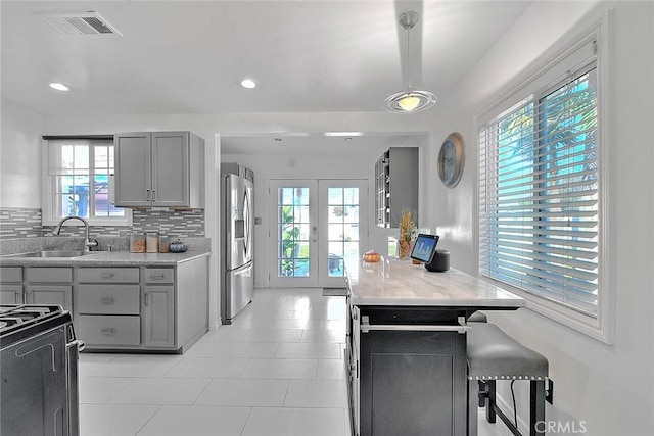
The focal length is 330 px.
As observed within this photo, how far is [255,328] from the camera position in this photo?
3.84 metres

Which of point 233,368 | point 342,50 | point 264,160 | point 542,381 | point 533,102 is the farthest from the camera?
point 264,160

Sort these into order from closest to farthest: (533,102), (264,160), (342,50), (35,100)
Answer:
(533,102) → (342,50) → (35,100) → (264,160)

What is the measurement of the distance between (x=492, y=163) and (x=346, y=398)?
198 cm

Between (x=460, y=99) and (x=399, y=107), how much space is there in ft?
4.02

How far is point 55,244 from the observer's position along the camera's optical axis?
3777 millimetres

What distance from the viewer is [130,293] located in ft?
10.0

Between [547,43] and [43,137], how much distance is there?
487cm

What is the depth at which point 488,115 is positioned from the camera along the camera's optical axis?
2352 mm

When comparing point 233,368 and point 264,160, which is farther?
point 264,160

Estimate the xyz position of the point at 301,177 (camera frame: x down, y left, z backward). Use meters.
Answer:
(-0.74, 0.45, -5.94)

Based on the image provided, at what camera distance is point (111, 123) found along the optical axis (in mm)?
3779

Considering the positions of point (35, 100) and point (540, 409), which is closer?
point (540, 409)

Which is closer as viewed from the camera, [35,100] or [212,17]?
[212,17]

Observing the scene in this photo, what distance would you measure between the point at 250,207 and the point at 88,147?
210cm

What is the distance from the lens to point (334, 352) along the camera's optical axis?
313cm

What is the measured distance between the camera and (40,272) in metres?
3.06

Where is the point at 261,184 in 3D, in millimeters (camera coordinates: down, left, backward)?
(-610, 1193, -5941)

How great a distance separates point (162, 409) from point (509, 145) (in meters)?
2.87

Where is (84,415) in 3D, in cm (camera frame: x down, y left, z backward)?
(129, 159, -215)

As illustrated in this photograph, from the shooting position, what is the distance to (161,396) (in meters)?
2.36

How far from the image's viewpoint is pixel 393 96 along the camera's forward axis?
1886 millimetres

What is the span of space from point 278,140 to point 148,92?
6.55 ft
